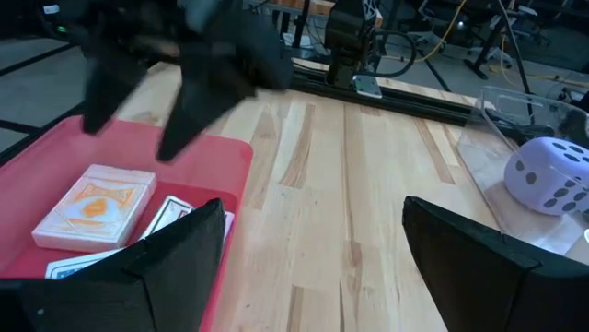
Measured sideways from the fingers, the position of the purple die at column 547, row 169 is 30.6 cm to the right.
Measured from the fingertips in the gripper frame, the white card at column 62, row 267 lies 16.9 cm to the left, 8.1 cm down and 7.0 cm forward.
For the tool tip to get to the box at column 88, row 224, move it 18.4 cm to the left, 8.0 cm down and 12.3 cm forward.
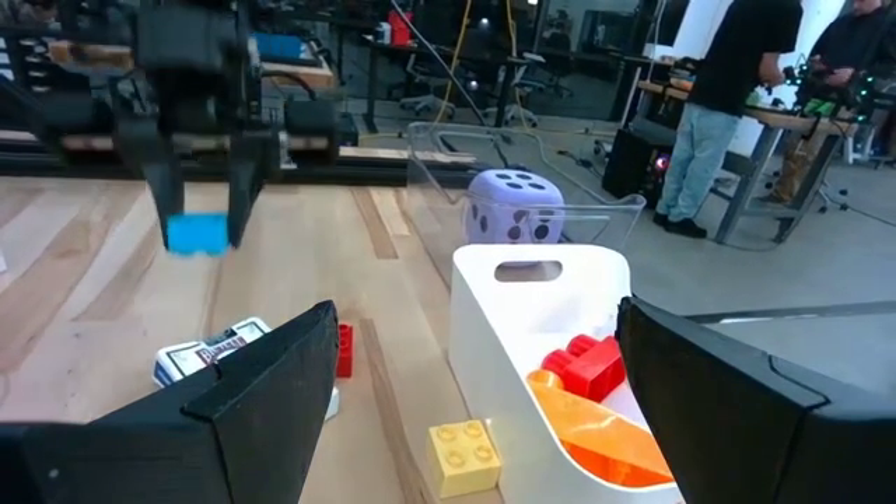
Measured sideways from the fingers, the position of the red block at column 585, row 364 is 8.0 cm to the right.
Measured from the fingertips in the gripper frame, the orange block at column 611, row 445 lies 7.7 cm to the right, 12.6 cm down and 9.5 cm forward.
